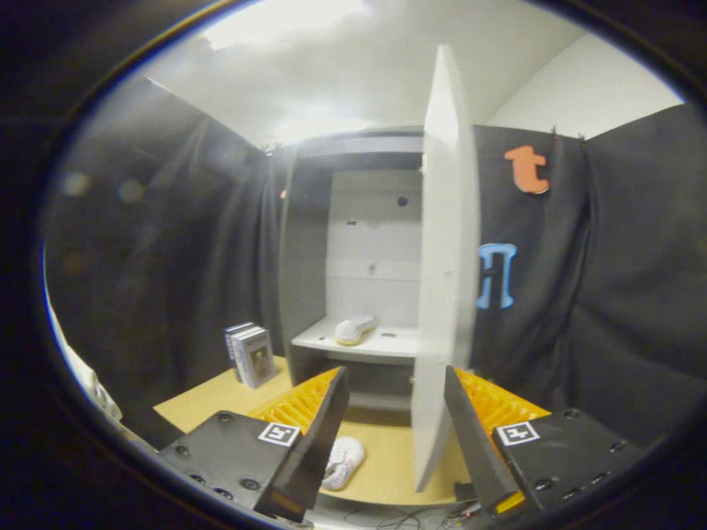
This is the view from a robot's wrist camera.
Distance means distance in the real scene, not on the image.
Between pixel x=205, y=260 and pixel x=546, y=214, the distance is 140.0 centimeters.
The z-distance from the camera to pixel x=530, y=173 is 68.2 centimeters.
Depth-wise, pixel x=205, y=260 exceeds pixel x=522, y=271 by 16.6 centimeters.
